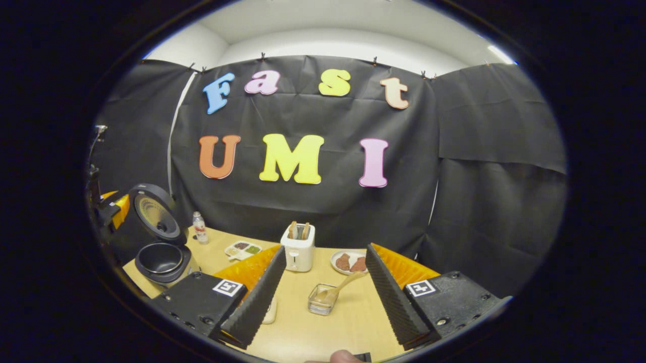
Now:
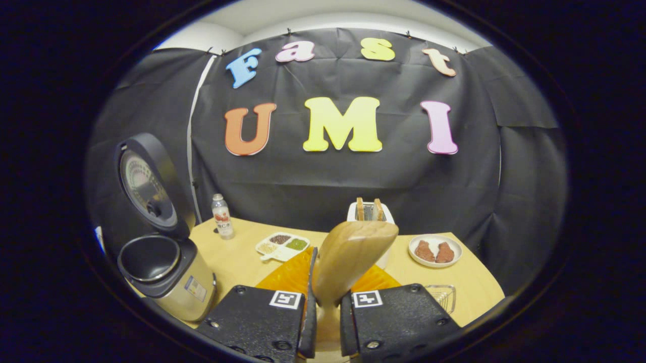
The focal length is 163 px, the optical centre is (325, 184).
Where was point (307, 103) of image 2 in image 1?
[264, 138]
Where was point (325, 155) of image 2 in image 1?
[276, 184]
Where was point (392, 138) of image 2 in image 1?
[331, 173]
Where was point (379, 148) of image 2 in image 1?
[318, 181]
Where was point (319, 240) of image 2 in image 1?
[268, 248]
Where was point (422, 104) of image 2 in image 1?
[361, 142]
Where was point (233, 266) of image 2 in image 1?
[210, 263]
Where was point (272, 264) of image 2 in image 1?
[235, 262]
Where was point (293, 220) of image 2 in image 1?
[251, 232]
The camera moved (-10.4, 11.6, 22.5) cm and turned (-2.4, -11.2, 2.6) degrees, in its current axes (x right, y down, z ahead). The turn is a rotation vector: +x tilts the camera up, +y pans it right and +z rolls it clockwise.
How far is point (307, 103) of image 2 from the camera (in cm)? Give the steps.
Same point in image 1: (264, 138)
Lens distortion: too large to triangulate
Estimated depth ≈ 70.2 cm
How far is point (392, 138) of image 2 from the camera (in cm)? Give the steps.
Same point in image 1: (331, 173)
Lens distortion: too large to triangulate
Estimated depth ≈ 65.9 cm
